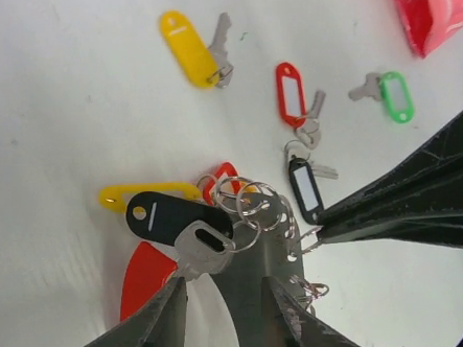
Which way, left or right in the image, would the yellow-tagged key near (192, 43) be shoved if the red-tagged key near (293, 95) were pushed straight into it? left
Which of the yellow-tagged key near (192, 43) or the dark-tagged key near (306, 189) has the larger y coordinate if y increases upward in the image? the yellow-tagged key
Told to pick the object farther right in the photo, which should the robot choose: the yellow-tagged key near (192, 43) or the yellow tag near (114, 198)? the yellow-tagged key
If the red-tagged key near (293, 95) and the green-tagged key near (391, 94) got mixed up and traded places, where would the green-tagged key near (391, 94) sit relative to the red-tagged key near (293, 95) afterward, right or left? left
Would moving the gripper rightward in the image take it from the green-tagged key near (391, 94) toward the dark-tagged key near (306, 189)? no
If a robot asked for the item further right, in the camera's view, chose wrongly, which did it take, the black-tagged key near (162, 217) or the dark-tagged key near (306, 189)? the black-tagged key
